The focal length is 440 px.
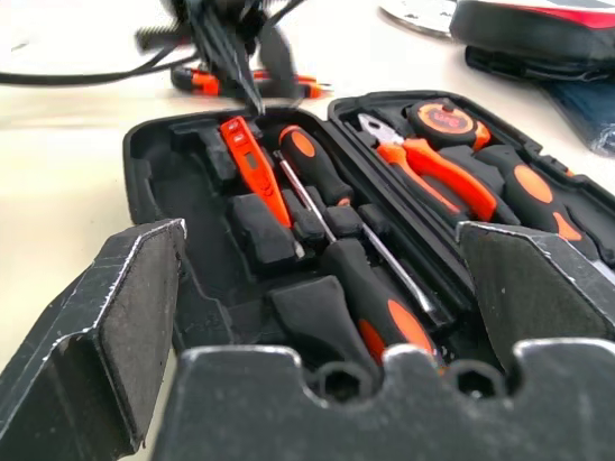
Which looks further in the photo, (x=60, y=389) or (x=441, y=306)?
(x=441, y=306)

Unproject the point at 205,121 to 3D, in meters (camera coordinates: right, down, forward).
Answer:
(-0.071, -0.077, 0.310)

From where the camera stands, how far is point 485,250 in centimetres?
9.1

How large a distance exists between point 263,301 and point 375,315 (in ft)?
0.172

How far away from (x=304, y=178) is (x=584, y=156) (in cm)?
27.9

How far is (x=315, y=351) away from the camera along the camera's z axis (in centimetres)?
19.1

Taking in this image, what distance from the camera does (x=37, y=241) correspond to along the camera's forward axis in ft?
0.789

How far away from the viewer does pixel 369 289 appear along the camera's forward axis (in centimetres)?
21.3

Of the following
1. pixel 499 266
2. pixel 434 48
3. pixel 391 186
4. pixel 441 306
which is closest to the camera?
pixel 499 266

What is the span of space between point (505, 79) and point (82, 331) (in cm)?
56.9

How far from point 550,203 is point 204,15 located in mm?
234

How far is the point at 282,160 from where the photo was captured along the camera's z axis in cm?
29.6

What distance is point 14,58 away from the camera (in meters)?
0.398

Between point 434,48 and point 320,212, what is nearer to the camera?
point 320,212

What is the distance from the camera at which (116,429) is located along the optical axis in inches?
2.56

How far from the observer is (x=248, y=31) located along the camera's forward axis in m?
0.256

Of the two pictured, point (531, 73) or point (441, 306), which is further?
point (531, 73)

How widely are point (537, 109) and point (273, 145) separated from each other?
1.038 ft

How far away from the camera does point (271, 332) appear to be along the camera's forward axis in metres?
0.196

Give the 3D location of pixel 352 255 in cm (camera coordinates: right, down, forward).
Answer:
(2.4, 1.2, 22.9)

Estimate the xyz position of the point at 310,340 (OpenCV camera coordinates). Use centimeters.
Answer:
(0.1, 4.7, 19.2)

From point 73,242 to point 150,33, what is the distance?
0.422 ft

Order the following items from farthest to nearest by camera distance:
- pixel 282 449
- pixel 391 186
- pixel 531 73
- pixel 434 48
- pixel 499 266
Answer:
pixel 434 48 → pixel 531 73 → pixel 391 186 → pixel 499 266 → pixel 282 449
